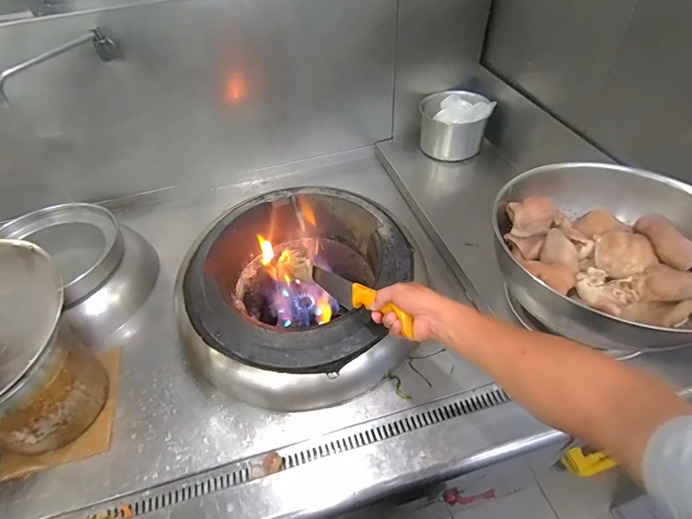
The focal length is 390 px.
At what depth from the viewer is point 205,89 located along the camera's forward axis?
102.9cm

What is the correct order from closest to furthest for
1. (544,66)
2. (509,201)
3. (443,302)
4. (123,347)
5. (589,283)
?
(443,302)
(589,283)
(509,201)
(123,347)
(544,66)

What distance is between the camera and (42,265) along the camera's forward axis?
0.649m

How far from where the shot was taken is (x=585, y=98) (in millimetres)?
861

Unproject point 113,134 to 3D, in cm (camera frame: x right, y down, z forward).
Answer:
(-62.4, -33.6, 102.3)

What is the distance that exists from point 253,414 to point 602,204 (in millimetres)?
791

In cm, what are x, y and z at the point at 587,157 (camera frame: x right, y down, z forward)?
(53.0, -22.5, 87.6)

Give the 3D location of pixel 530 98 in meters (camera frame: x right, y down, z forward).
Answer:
(0.472, -0.415, 1.019)

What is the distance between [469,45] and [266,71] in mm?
575

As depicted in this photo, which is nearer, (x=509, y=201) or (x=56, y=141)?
(x=509, y=201)

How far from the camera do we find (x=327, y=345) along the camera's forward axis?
27.50 inches

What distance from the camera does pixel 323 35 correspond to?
3.384 ft

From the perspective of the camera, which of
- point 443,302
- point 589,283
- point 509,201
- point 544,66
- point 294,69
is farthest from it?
point 294,69

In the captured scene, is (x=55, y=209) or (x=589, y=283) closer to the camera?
(x=589, y=283)

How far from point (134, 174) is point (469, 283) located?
3.149 ft

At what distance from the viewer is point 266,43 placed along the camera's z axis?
3.345 feet

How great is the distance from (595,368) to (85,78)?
1132 millimetres

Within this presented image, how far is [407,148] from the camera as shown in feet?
3.947

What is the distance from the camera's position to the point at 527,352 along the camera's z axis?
0.438m

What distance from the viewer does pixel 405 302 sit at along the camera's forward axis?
1.854 ft

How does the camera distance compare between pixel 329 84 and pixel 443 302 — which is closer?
pixel 443 302

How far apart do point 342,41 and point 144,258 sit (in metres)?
0.770

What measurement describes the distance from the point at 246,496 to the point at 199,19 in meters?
1.030
